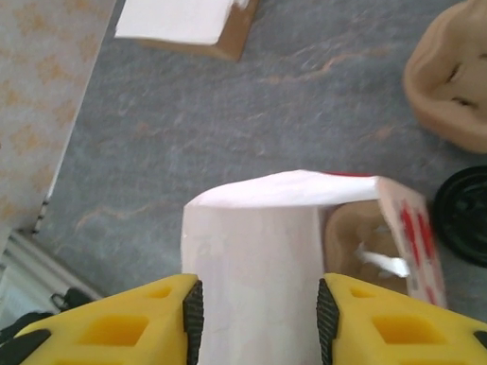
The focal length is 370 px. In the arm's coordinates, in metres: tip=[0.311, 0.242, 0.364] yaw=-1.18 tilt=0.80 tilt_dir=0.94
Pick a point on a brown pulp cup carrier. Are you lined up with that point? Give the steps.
Brown pulp cup carrier: at (480, 78)
Spot straight below the gripper: (414, 242)
Error right in the image ≈ 0.075 m
Error up in the image ≈ 0.146 m
Image right, in the arm's axes = (cos(yaw), sin(yaw)) = (cos(-1.18), sin(-1.18)) = (0.381, -0.925)
Image up, in the arm's axes = (-sin(yaw), cos(yaw)) = (0.925, 0.381)
Move = error right * image right + error up * image up = 0.075 * (0.381, -0.925) + 0.146 * (0.925, 0.381) = (0.164, -0.014) m
Goal = tip + move = (0.311, 0.242) + (0.164, -0.014) = (0.475, 0.228) m
Distance to move = sqrt(0.164^2 + (-0.014)^2) = 0.165 m
Lined up (within 0.02 m)? 0.165 >= 0.02, so no
